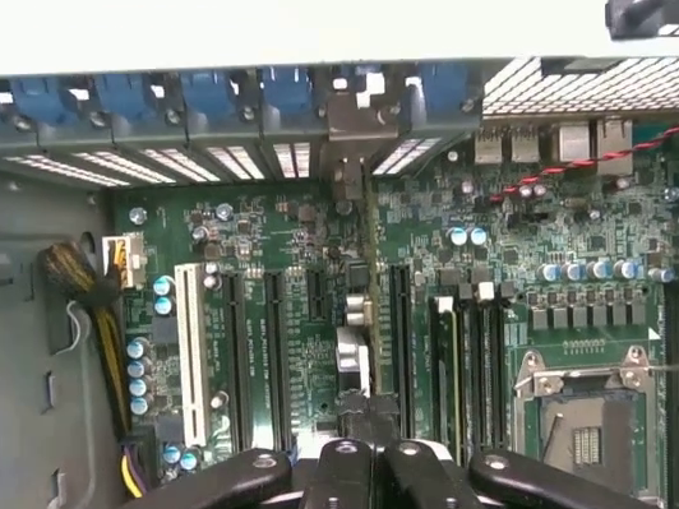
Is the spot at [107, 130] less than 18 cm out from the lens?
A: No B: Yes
B: Yes
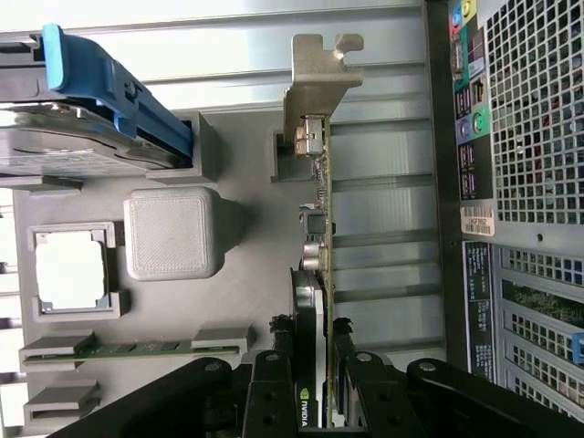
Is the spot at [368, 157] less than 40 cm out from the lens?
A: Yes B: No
A: Yes
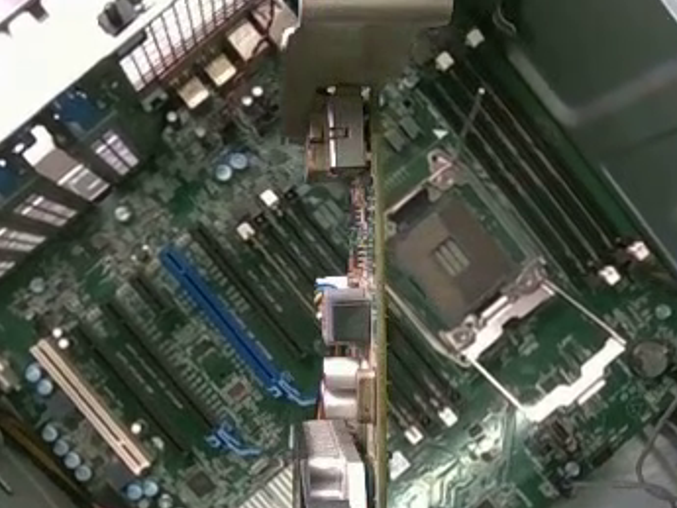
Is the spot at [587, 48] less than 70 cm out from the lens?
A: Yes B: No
A: Yes
